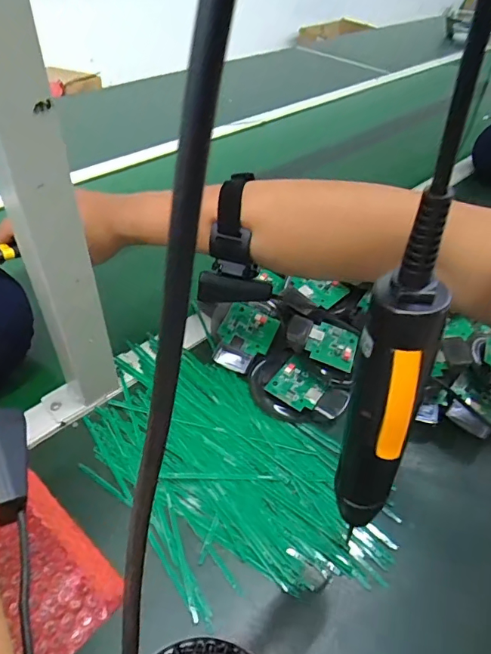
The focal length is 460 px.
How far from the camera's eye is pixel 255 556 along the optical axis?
1.218 feet

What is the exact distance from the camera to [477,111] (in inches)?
67.52

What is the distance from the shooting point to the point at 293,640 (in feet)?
1.103

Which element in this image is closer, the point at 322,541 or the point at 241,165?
the point at 322,541

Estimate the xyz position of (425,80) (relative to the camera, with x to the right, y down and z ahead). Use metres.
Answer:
(0.583, -0.799, 1.481)

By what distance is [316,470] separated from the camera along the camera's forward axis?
1.399ft

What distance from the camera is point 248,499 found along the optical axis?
403 mm

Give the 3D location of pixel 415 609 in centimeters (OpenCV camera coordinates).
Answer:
(13.2, 22.0, 35.7)

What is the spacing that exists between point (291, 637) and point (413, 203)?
336mm

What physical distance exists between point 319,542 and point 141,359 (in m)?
0.265

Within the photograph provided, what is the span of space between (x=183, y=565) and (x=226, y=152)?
3.248 ft

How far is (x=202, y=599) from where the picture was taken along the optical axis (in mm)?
348

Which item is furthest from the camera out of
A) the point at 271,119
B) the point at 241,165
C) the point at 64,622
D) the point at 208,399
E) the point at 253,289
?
the point at 241,165

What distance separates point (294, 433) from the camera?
1.496 ft

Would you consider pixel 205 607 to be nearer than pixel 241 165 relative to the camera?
Yes

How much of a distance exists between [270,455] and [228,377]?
0.340 feet

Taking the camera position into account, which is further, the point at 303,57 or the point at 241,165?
the point at 303,57

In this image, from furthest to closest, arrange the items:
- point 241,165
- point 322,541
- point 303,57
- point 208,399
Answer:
1. point 303,57
2. point 241,165
3. point 208,399
4. point 322,541

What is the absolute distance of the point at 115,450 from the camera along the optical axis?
43.6 cm

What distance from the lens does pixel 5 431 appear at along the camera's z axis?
0.964ft

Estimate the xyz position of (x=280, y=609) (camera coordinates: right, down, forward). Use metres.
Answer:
(0.027, 0.214, 0.347)

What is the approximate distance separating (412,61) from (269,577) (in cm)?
215.5

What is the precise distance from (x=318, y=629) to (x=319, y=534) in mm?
68
